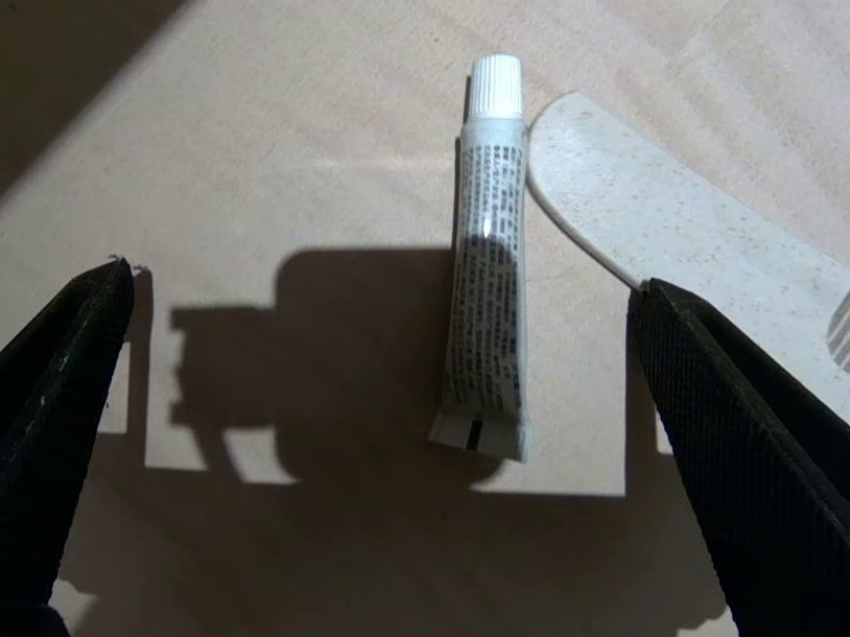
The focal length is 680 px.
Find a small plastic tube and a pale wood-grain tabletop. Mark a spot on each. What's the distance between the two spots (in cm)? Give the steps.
Small plastic tube: at (490, 273), depth ~ 11.9 cm
Pale wood-grain tabletop: at (309, 84), depth ~ 12.9 cm
Gap across the image ~ 4.9 cm
Depth gap = 12.9 - 11.9 = 1.0 cm
Straight-line distance = sqrt(gap across the image**2 + depth gap**2) = sqrt(4.9**2 + 1.0**2) = 5.0 cm
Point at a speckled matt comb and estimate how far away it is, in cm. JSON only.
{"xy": [715, 251], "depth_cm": 12.2}
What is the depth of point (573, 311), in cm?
12.5
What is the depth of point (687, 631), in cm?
12.4
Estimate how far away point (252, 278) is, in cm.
12.9
